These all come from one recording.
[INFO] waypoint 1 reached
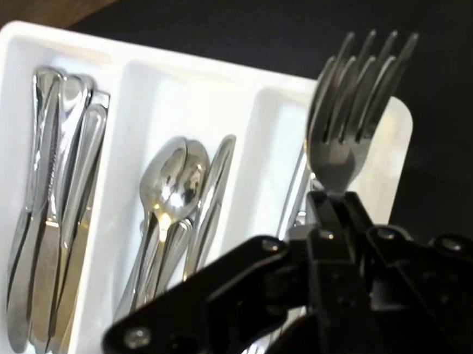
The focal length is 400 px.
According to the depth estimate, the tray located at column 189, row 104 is 12.1 in from the camera.
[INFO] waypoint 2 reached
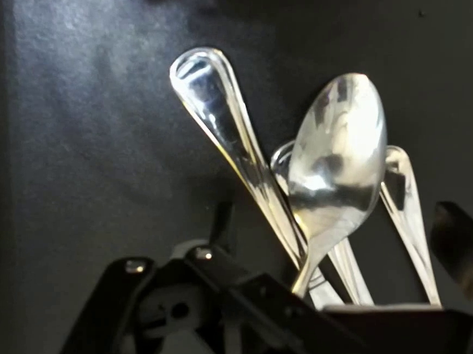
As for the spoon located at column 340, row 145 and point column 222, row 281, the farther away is the spoon located at column 340, row 145.
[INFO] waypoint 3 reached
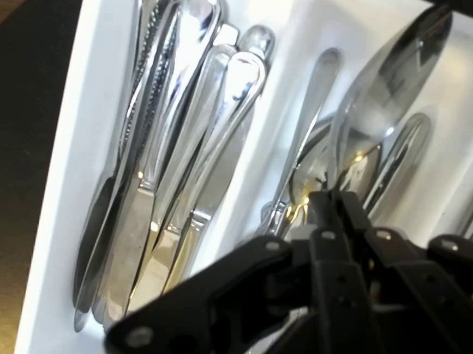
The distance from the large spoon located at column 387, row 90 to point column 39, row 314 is 9.3 in.
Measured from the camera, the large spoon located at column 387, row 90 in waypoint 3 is 6.8 in away.
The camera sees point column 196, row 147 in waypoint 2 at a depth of 6.7 in.
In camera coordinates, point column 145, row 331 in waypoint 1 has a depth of 3.5 in.
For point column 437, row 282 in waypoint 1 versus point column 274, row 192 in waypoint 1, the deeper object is point column 274, row 192 in waypoint 1.
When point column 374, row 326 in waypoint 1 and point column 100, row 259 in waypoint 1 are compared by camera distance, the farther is point column 100, row 259 in waypoint 1.
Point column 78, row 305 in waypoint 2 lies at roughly 7.6 in from the camera.
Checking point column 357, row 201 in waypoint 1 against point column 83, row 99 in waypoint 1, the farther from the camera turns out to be point column 83, row 99 in waypoint 1.
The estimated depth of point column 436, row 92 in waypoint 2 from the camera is 6.5 in.
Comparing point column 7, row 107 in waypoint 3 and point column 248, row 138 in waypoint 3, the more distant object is point column 7, row 107 in waypoint 3.
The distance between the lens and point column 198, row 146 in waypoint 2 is 6.7 in.
